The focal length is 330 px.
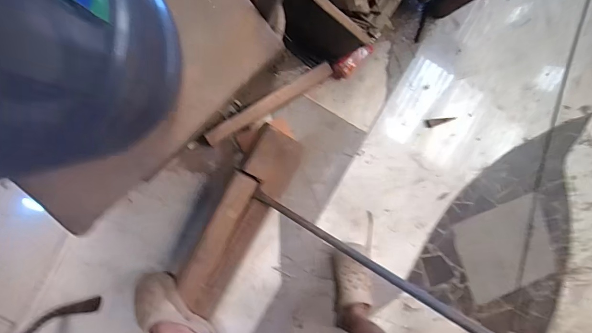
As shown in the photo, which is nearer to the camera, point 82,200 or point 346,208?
point 82,200

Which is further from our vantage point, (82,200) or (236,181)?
(236,181)

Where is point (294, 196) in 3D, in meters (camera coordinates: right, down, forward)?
(-0.004, 0.088, 0.972)

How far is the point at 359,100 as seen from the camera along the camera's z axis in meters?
0.969

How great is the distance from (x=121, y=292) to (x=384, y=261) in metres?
0.785

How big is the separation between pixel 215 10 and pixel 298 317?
909mm

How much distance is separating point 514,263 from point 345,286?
2.005 ft

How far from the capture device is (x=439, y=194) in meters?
1.025

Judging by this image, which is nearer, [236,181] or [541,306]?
[236,181]

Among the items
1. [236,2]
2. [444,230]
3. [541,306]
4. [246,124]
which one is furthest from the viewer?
[541,306]

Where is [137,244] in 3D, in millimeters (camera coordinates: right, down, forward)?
(-451, 223, 941)

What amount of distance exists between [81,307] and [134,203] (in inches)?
12.43

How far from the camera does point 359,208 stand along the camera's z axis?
1.002 metres

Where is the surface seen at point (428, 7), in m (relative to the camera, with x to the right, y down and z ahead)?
(0.372, -0.445, 0.927)

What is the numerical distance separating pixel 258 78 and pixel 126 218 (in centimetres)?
53.3

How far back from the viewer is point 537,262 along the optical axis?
111.2 centimetres

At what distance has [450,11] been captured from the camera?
2.966 ft

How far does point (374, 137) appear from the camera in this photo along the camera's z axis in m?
0.984

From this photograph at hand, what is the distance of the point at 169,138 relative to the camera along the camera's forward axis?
1.496ft

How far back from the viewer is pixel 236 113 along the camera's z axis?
3.001 ft

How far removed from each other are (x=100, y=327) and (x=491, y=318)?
1213 millimetres

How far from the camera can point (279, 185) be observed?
2.892 ft

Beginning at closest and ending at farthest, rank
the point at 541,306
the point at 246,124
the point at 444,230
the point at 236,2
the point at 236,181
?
the point at 236,2 < the point at 236,181 < the point at 246,124 < the point at 444,230 < the point at 541,306
